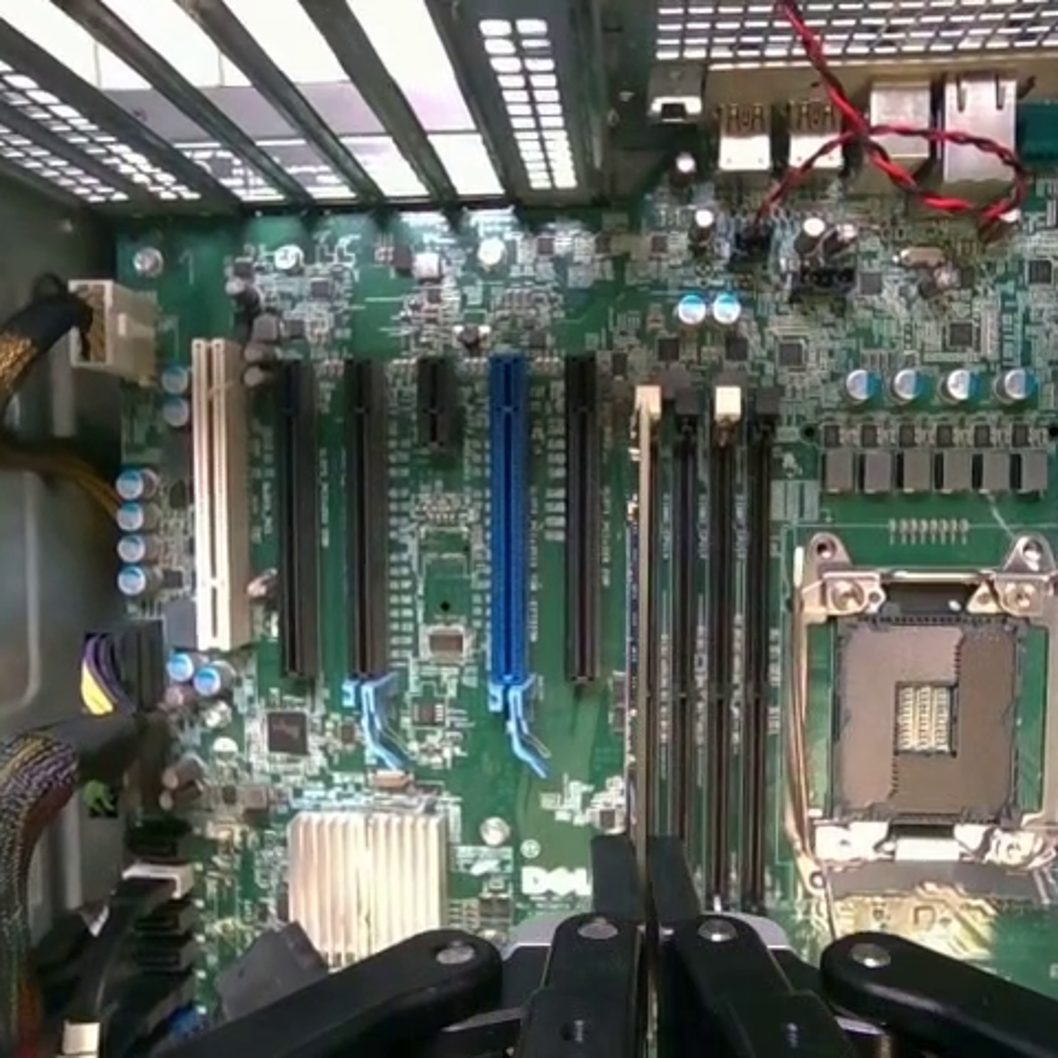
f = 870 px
How is the processor chip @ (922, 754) positioned relative to the camera? Give its x, y, z in centimeters, where the axes are x right, y down, z forward.
(9.9, 6.1, 24.3)

